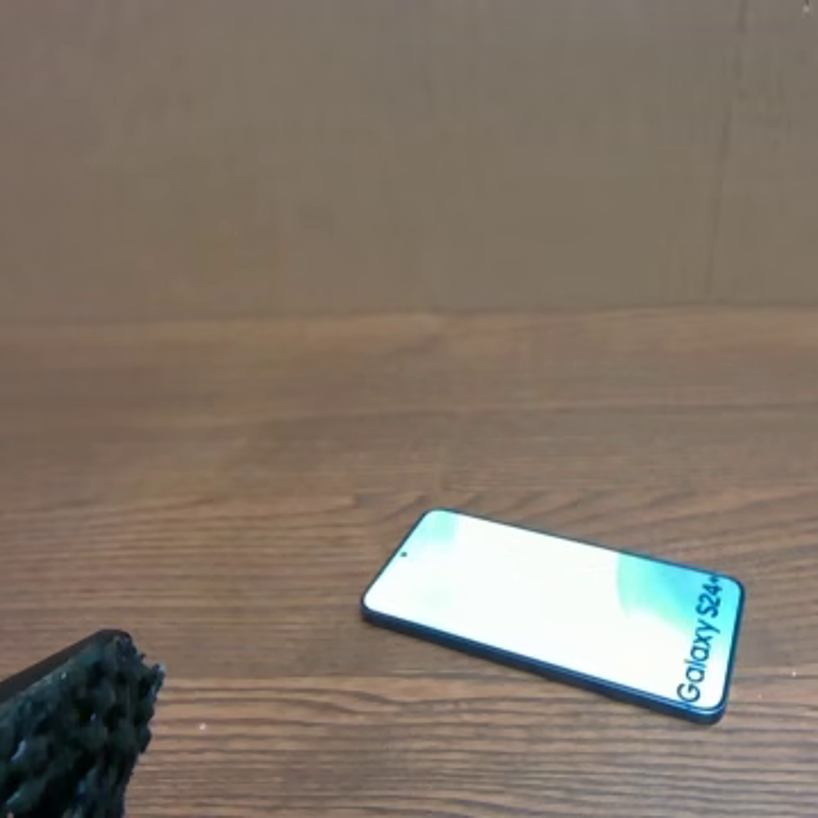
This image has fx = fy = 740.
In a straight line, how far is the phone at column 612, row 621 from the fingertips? 22.7 centimeters
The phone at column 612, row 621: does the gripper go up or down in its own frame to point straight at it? down
